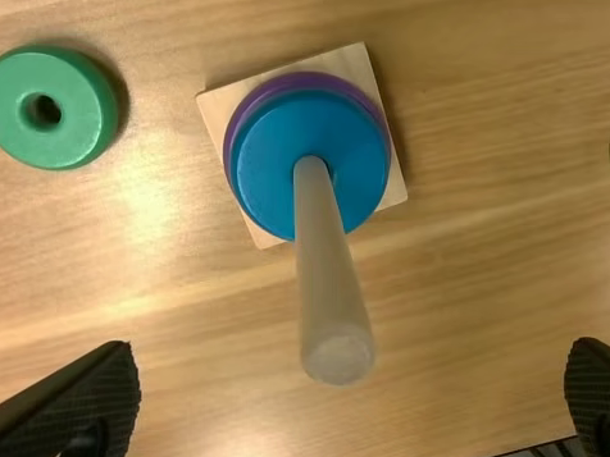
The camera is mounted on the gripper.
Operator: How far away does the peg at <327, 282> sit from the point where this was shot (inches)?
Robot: It's about 4.2 in away.
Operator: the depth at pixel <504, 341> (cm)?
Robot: It's 31.6 cm away.
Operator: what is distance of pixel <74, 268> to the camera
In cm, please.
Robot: Maybe 28.6 cm.
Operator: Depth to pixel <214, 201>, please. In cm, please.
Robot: It's roughly 27.4 cm from the lens.
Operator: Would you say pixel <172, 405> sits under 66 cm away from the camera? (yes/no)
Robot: yes
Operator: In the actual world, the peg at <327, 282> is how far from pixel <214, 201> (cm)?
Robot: Looks like 17.8 cm.
